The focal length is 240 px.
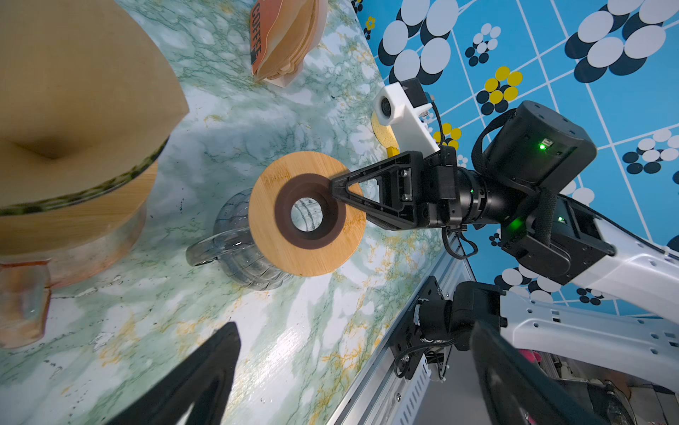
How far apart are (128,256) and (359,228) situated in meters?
0.200

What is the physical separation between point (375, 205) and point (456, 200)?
0.067m

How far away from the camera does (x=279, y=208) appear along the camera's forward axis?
0.637 ft

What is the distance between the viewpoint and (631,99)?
44.0cm

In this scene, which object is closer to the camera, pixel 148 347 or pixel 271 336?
pixel 148 347

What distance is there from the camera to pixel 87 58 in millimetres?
108

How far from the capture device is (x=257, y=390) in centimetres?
24.3

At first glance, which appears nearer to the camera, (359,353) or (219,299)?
(219,299)

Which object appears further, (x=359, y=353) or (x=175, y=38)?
(x=359, y=353)

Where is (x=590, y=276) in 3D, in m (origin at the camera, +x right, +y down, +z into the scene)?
(0.229, 0.073, 0.230)

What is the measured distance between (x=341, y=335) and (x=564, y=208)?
0.986 feet

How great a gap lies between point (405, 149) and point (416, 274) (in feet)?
1.051

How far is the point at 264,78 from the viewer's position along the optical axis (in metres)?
0.350

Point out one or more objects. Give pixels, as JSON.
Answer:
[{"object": "wooden ring", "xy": [312, 262]}, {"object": "clear carafe", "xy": [235, 258]}]

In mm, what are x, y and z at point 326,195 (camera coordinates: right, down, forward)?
(-25, -2, 216)

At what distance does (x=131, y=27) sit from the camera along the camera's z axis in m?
0.103

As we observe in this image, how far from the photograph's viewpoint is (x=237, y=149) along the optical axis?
30.1 cm

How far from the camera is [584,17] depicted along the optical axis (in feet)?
1.472
